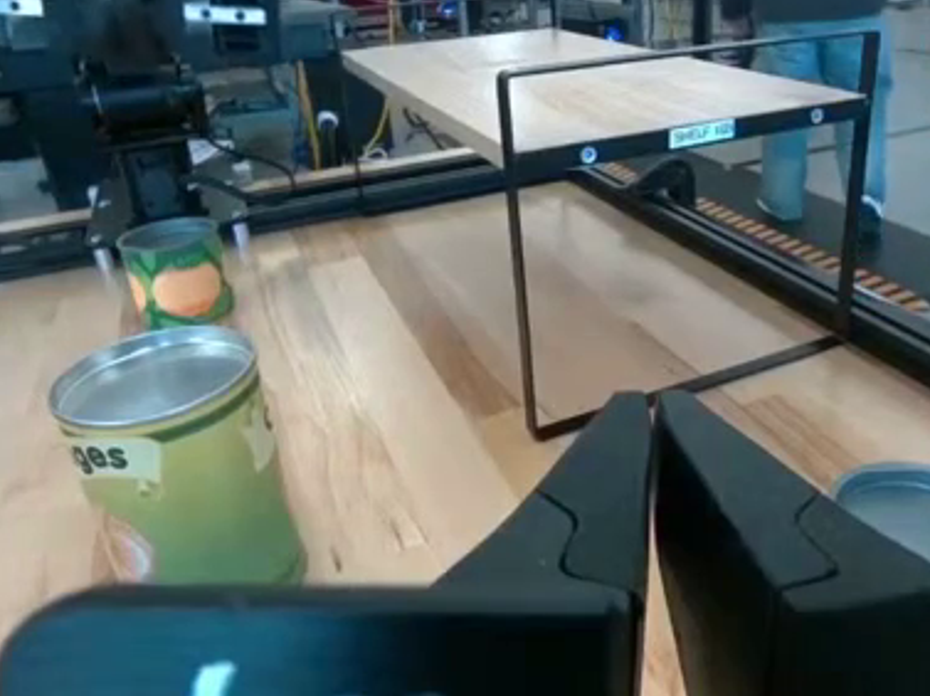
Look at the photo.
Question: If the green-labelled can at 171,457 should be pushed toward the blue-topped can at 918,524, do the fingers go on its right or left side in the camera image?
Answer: left

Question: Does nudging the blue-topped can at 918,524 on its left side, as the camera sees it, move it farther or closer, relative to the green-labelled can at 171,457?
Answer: farther

